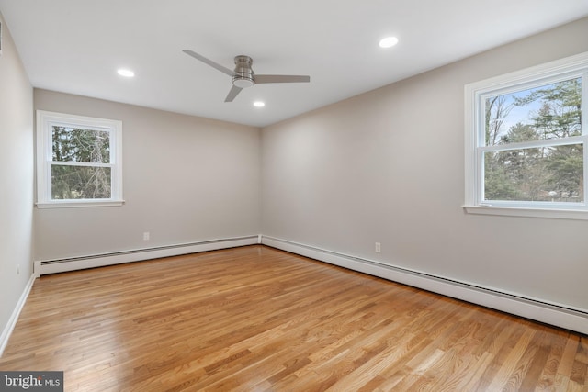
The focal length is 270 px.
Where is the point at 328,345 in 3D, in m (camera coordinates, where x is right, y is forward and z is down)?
(0.26, 2.03, 1.12)

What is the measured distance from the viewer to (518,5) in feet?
6.63

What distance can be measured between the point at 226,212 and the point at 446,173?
155 inches

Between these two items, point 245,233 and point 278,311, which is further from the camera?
point 245,233

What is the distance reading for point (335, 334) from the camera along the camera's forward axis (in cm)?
218

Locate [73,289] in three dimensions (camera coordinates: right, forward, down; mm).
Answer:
(-2560, 3164, 1090)

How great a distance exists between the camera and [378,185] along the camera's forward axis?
3674mm

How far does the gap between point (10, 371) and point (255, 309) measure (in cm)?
169

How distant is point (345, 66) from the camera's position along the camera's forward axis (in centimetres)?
301

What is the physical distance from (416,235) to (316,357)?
6.63ft

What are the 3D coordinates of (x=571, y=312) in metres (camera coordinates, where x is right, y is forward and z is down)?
(2.27, 2.23, 0.96)

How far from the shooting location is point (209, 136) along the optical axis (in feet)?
17.0

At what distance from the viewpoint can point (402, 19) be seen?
220 cm

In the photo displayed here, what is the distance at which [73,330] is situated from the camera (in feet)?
7.30

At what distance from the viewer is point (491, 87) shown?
2.68 meters

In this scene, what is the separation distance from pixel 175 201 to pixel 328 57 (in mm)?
3502

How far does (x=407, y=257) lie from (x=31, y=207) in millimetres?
4775

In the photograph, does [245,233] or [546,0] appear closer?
[546,0]

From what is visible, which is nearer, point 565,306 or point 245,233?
point 565,306

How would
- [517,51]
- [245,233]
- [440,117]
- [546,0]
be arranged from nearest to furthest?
[546,0] → [517,51] → [440,117] → [245,233]

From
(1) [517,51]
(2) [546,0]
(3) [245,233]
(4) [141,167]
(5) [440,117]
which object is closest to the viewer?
(2) [546,0]

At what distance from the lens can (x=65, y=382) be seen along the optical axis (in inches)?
63.5

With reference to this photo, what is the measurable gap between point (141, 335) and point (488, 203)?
134 inches
